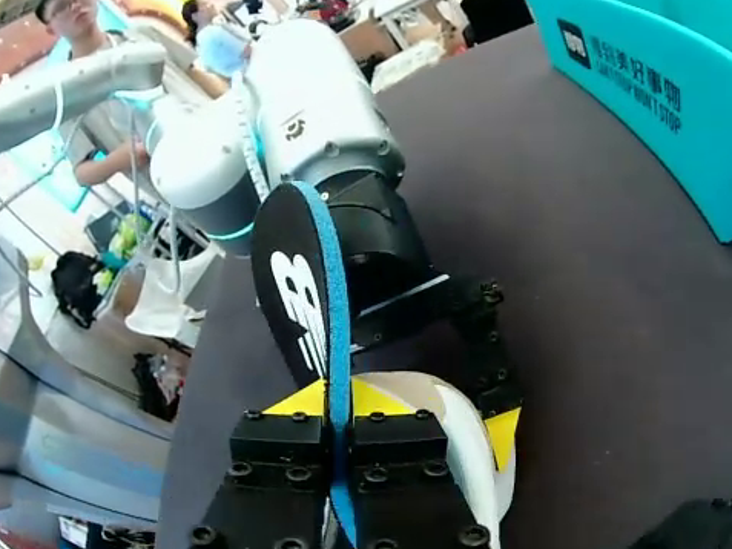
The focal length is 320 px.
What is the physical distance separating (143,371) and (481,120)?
2.300 m

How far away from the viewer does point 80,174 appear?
60.7 centimetres

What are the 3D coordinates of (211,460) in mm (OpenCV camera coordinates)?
(-174, 220, 298)

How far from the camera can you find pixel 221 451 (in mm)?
299

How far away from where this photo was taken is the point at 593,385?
160 mm

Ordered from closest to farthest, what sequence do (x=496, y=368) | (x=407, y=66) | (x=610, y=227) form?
1. (x=496, y=368)
2. (x=610, y=227)
3. (x=407, y=66)

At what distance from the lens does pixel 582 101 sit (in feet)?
0.927

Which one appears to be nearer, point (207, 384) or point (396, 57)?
point (207, 384)

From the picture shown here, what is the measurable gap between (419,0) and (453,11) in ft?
1.450

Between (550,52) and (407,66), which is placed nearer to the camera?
(550,52)

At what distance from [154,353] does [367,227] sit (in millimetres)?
2221

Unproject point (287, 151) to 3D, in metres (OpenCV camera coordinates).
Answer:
(-0.050, -0.080, 0.193)

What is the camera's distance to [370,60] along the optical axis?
1979 millimetres

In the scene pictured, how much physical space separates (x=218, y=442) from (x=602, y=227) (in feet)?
1.441

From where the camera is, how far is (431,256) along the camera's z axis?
300mm

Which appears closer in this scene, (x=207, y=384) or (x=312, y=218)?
(x=312, y=218)

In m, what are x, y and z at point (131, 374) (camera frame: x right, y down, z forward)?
(-1.617, 0.728, 1.741)

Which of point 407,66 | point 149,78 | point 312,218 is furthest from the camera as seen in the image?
point 407,66

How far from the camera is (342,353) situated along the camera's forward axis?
9.9 centimetres

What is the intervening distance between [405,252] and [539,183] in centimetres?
19.6

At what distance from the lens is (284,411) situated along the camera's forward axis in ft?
0.301

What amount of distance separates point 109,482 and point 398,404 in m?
0.713

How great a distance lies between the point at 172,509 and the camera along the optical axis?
0.277 metres
